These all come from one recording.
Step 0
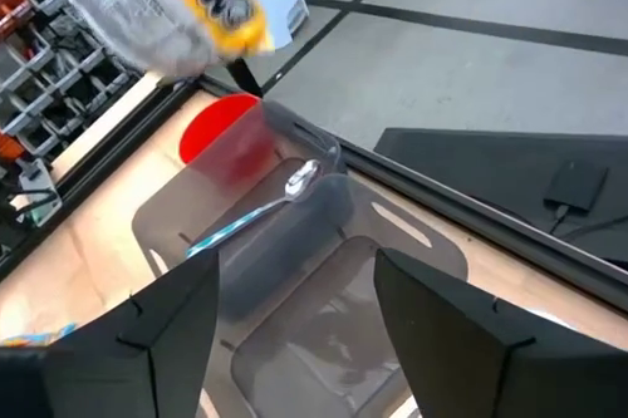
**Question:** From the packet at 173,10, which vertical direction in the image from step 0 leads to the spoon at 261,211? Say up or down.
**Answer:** Down.

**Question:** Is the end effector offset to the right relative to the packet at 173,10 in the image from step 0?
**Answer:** Yes.

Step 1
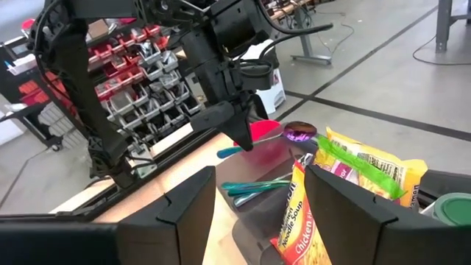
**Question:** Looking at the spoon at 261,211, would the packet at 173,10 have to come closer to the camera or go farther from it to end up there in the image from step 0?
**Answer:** Farther.

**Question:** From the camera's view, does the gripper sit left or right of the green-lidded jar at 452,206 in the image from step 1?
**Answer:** Left.

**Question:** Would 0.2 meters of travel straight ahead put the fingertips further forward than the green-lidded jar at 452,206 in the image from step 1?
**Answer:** Yes.

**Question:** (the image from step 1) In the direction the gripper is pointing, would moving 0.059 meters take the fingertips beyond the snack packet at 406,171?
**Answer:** No.

